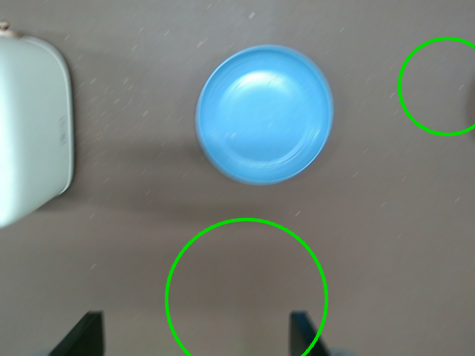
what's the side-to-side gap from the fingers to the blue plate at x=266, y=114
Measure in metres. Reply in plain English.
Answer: Roughly 0.083 meters to the right for the blue plate at x=266, y=114.
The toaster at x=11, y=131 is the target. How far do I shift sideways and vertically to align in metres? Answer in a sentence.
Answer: The move is 0.215 meters to the left and 0.120 meters up.
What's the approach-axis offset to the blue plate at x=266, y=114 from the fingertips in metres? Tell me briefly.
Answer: Approximately 0.330 meters.
